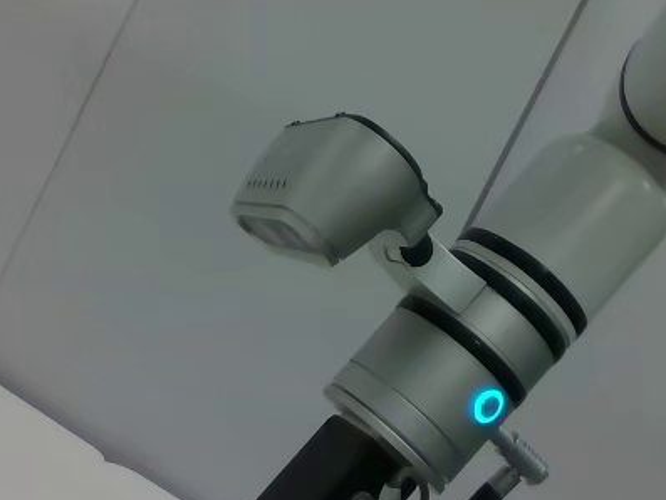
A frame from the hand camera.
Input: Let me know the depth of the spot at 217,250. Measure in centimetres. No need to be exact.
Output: about 91 centimetres
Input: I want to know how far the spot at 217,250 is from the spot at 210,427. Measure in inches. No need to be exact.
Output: about 6 inches
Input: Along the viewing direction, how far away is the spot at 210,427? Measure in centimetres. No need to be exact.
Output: about 89 centimetres
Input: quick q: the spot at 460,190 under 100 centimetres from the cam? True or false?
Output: true
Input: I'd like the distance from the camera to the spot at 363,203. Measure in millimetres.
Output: about 404 millimetres
